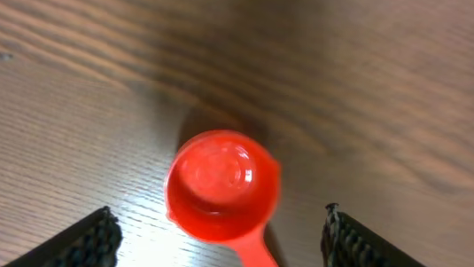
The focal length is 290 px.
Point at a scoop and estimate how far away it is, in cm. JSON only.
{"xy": [223, 175], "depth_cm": 18.0}
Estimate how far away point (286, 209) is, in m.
0.195
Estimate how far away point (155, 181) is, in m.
0.187
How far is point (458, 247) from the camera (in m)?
0.206
